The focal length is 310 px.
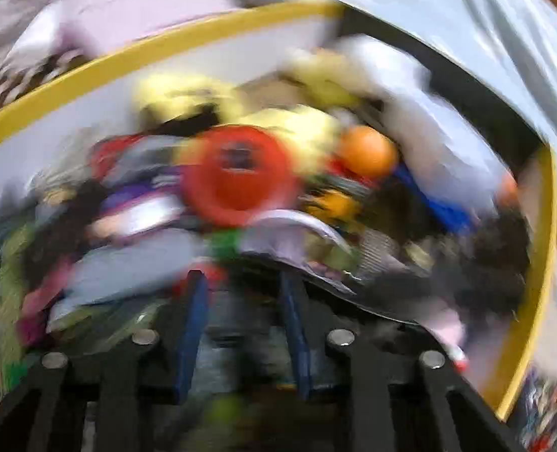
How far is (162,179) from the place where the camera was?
6.60 inches

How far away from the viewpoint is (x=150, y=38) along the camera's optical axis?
0.642ft

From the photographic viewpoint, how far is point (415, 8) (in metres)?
0.35

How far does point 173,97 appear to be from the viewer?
21.4cm

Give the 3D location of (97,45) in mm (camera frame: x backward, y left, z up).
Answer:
(-309, 239, 241)

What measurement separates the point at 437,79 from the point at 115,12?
17.92 inches

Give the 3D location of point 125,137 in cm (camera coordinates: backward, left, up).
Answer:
(-19.9, 11.1, 6.4)

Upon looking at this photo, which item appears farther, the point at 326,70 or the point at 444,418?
the point at 326,70

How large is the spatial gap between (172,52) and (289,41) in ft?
0.49

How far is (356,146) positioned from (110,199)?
0.544 feet

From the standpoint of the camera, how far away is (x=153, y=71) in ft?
0.70

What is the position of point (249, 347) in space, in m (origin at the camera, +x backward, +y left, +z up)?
(-0.128, 0.012, -0.054)

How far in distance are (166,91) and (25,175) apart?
134mm

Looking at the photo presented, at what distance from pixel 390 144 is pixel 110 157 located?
0.653 ft

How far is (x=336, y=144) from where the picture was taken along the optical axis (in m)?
0.22

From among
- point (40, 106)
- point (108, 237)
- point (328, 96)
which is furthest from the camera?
point (328, 96)

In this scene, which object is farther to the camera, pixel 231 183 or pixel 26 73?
pixel 26 73

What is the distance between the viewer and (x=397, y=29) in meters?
0.27

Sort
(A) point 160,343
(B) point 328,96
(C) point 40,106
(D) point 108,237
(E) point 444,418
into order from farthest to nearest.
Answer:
(B) point 328,96 → (C) point 40,106 → (D) point 108,237 → (A) point 160,343 → (E) point 444,418

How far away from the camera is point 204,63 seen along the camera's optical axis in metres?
0.25

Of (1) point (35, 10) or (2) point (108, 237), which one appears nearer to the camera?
(2) point (108, 237)

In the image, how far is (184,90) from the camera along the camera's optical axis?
0.22 m

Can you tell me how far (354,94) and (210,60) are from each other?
135 millimetres
